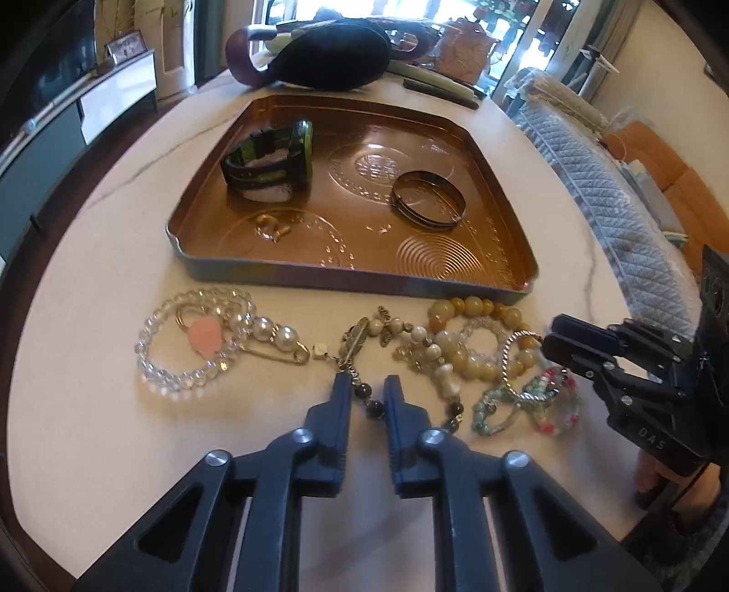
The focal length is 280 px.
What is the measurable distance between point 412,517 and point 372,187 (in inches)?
8.50

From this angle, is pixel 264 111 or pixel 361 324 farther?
pixel 264 111

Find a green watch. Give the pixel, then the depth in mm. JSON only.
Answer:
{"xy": [274, 164], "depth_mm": 156}

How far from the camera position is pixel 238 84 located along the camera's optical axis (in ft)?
0.93

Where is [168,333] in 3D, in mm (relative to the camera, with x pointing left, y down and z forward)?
(103, 13, 120)

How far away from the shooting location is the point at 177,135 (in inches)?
7.94

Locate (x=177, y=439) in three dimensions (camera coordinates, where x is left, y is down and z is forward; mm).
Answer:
(88, 61, 98)

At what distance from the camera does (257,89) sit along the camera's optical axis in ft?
0.91

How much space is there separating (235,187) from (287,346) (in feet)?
0.39

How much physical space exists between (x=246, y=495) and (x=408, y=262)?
0.15 m

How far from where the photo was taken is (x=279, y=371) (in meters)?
0.12

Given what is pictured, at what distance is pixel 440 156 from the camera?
0.25 m

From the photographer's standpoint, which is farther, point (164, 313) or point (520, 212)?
point (520, 212)

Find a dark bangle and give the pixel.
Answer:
[428, 201]

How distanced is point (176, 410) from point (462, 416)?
0.14m

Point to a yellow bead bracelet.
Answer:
(474, 333)

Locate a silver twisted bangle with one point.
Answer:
[520,364]

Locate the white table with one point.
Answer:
(91,410)

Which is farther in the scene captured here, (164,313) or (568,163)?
(568,163)

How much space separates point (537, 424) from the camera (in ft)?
0.46

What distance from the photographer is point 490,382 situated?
14.6cm

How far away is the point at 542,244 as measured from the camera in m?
0.23

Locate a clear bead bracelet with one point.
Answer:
(182, 360)
